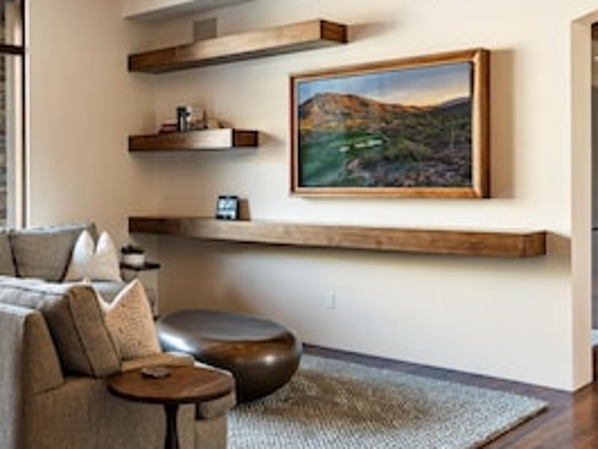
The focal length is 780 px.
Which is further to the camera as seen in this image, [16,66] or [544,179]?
[16,66]

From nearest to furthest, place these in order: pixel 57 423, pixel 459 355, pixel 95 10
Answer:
pixel 57 423 < pixel 459 355 < pixel 95 10

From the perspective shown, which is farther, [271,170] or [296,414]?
[271,170]

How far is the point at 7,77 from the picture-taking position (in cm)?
600

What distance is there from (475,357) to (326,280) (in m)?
1.24

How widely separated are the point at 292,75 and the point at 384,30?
0.83m

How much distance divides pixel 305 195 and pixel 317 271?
599 millimetres

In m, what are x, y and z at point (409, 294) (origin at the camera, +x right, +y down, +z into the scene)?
(0.75, 0.48, 5.60)

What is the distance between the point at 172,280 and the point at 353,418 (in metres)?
3.19

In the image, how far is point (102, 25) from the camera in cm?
656

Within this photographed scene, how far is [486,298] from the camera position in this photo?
527cm

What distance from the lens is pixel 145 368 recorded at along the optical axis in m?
2.83

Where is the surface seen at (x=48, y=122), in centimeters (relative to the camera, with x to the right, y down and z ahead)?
(-205, -83, 614)

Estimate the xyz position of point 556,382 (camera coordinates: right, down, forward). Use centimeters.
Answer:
(154, 95, 502)

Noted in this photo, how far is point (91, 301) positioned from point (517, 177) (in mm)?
3190

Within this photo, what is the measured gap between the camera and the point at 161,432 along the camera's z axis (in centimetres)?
303

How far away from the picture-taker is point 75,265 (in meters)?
5.73

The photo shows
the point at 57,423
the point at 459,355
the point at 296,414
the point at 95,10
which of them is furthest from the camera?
the point at 95,10

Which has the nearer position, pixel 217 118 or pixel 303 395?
pixel 303 395

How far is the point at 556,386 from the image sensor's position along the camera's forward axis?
16.4ft

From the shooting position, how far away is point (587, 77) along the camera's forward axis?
16.5 ft

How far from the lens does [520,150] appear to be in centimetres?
505

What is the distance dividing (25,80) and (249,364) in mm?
3259
